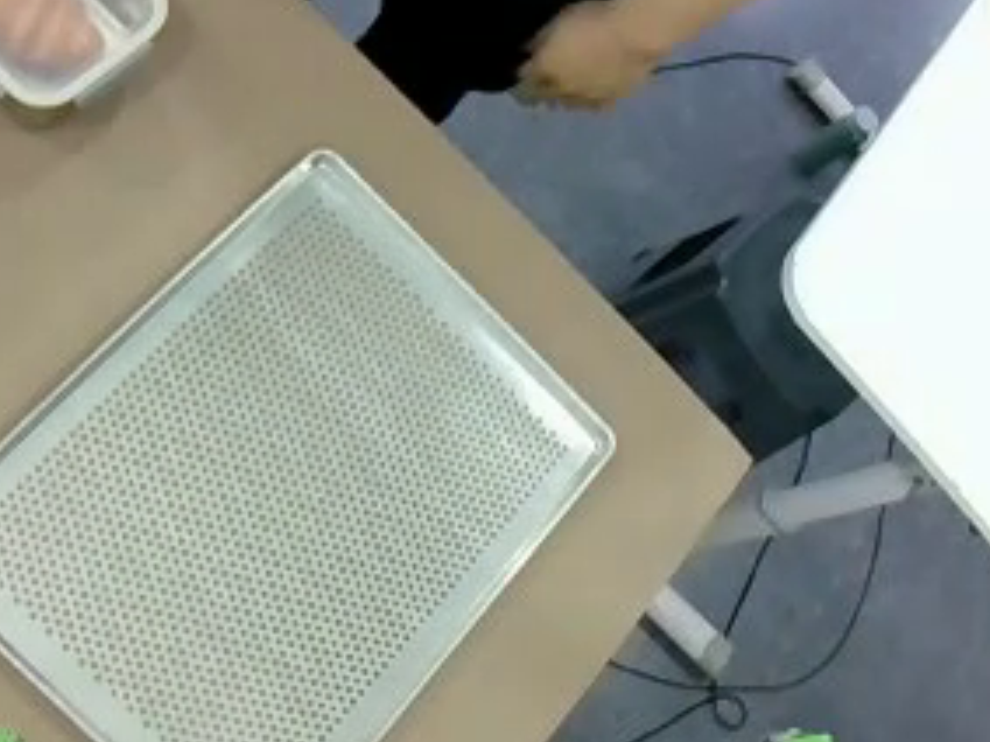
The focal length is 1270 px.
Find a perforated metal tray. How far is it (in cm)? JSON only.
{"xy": [264, 502], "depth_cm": 82.7}
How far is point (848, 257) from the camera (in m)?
1.045
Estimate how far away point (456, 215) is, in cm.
92.4
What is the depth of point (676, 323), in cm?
161.8
